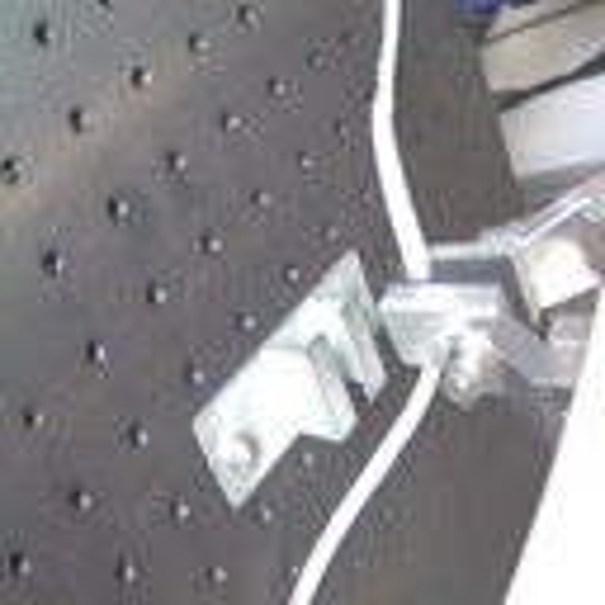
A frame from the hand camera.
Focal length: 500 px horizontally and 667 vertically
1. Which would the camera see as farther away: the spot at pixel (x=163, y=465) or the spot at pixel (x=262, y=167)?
The spot at pixel (x=262, y=167)
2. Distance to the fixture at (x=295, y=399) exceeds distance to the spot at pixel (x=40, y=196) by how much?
4.3 centimeters
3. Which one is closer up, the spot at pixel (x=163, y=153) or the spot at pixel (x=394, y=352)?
The spot at pixel (x=163, y=153)
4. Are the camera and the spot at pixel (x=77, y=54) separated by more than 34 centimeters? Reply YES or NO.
NO
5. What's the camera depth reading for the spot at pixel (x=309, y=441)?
19.0 centimeters
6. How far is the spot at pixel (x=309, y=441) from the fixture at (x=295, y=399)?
2.2 centimeters
